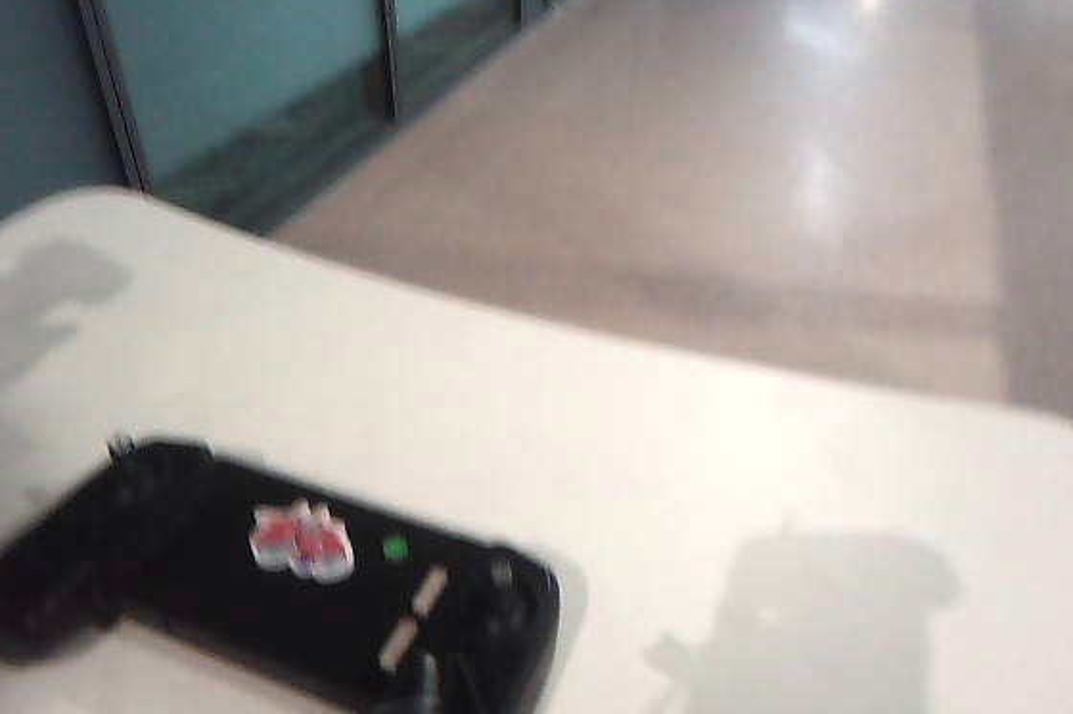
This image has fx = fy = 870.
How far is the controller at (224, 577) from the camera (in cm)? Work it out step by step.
True size ≈ 21.4 cm
Edge pixels: (20, 535), (553, 645)
Size in the image = √((553 − 20)² + (645 − 535)²) = 544 px
Depth = focal length × true size ÷ size in the image = 870 × 21.4 ÷ 544 = 34.2 cm
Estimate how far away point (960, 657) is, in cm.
34.6
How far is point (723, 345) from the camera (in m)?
1.648
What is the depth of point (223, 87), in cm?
175.1
